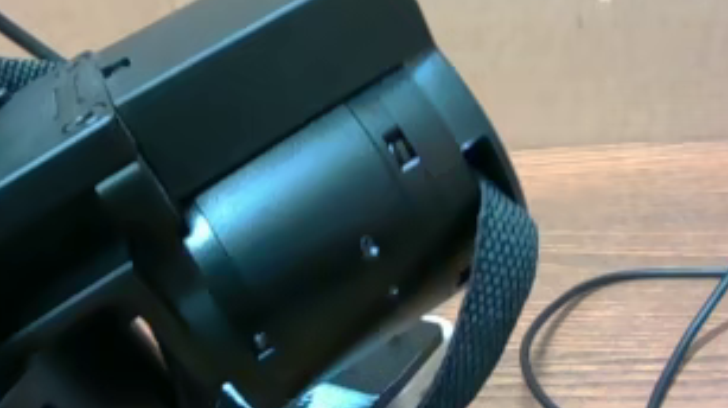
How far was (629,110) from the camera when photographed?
1.895 ft

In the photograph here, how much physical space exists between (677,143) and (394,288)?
19.51 inches

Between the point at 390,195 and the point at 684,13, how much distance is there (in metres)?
0.487

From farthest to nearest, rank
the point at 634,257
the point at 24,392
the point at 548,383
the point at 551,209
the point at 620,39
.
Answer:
the point at 620,39 > the point at 551,209 > the point at 634,257 > the point at 548,383 > the point at 24,392

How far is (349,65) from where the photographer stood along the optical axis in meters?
0.119

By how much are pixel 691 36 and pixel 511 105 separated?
5.13 inches

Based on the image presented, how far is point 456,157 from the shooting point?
0.406 feet

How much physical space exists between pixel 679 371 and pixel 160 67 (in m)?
0.321

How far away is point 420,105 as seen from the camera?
123 millimetres

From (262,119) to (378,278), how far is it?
0.032 meters

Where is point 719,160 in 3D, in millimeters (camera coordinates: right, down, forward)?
(237, -30, 536)

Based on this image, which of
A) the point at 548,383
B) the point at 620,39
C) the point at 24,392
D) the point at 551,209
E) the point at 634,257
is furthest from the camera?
the point at 620,39

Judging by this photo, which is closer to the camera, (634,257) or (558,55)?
(634,257)

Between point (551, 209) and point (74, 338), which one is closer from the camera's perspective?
point (74, 338)

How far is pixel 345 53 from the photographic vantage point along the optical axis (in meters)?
0.118

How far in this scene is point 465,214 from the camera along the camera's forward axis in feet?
0.419

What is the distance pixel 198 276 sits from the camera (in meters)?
0.114

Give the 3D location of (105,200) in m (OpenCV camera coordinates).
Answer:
(-0.037, 0.000, 0.106)

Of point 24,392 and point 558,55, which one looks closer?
point 24,392

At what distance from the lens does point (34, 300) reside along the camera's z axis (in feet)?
0.358

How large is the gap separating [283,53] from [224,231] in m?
0.028

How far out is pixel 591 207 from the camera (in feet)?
1.673

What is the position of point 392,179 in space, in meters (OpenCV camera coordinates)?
(0.004, -0.004, 0.120)
